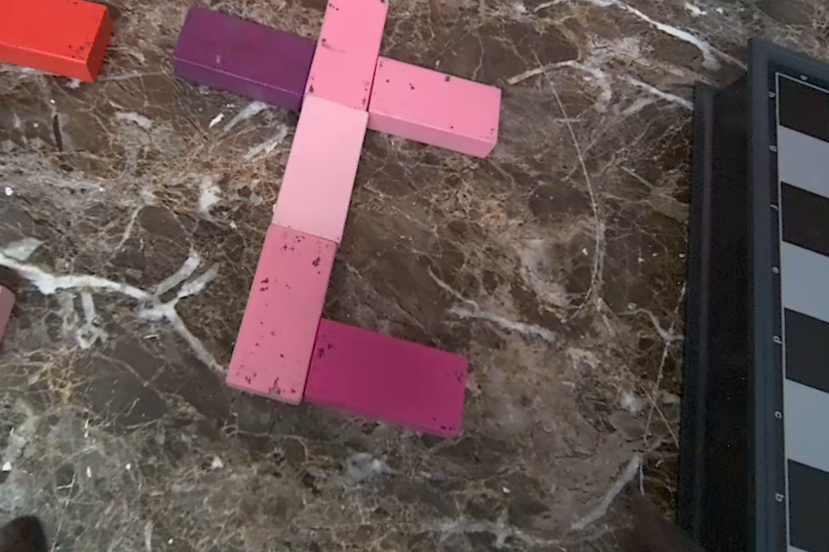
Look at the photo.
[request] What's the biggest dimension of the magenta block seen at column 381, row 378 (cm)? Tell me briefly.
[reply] I'd guess 6.0 cm.
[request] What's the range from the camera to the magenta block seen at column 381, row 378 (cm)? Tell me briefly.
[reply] 21.8 cm, roughly.
